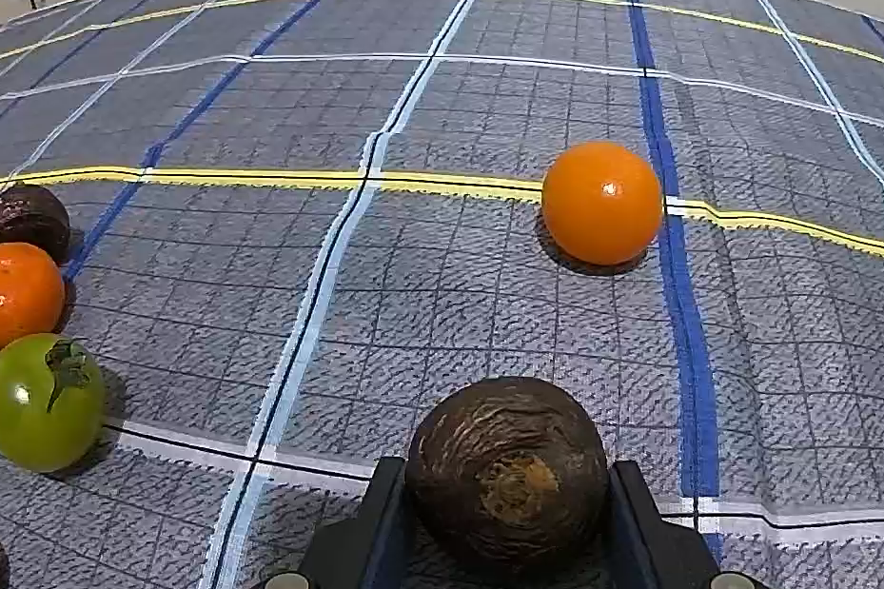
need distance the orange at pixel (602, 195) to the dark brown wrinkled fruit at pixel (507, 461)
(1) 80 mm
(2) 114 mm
1
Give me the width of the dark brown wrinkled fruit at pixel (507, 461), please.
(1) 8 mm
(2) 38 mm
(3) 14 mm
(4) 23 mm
2
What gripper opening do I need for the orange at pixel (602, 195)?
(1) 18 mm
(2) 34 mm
2
